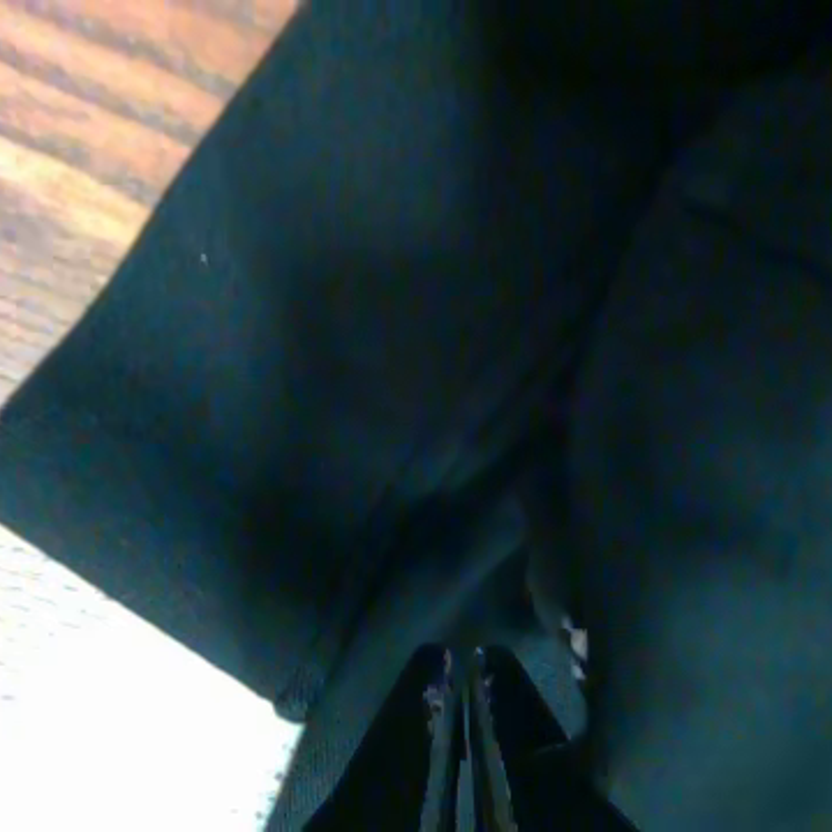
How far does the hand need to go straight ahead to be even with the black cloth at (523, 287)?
6.2 cm more.
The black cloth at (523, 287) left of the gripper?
nope
